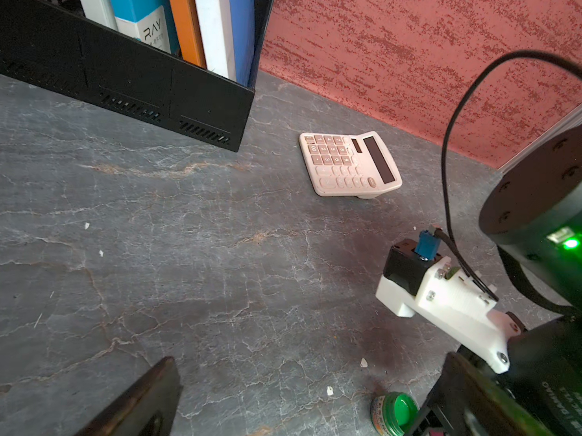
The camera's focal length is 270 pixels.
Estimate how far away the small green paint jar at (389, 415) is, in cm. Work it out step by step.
Actual size ≈ 4.1 cm
Endpoints: (376, 430), (409, 395)
Apparent size = √((409 − 376)² + (430 − 395)²) = 48 px
Depth = focal length × actual size ÷ apparent size = 270 × 4.1 ÷ 48 = 23.1 cm
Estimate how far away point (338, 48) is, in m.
0.519
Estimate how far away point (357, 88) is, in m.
0.585
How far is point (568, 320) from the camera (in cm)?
14.6
